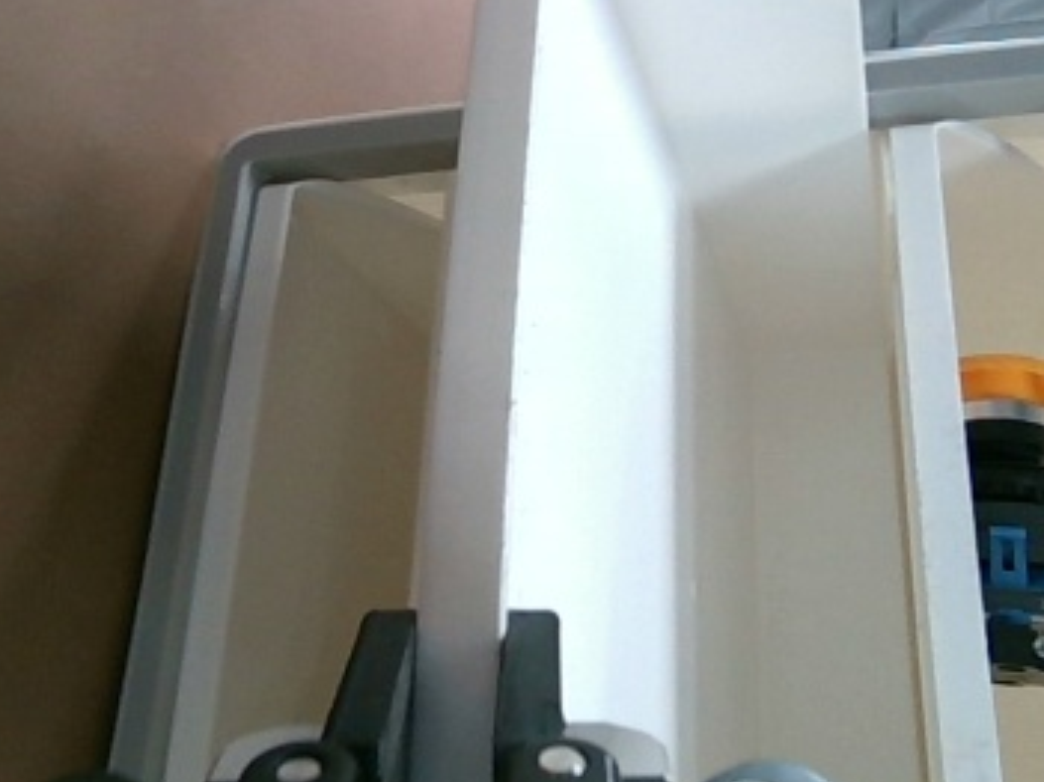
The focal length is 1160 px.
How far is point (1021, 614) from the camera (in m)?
0.272
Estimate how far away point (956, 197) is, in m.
0.339
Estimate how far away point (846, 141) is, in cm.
32.9
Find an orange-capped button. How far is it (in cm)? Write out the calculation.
Position in the image: (1021, 515)
Edge pixels: (1013, 356), (1024, 683)
Span in pixels = sqrt((1024 - 1013)**2 + (683 - 356)**2) = 327 px
True span ~ 8.1 cm
Depth = focal length * true span / span in pixels = 1160 * 8.1 / 327 = 28.7 cm
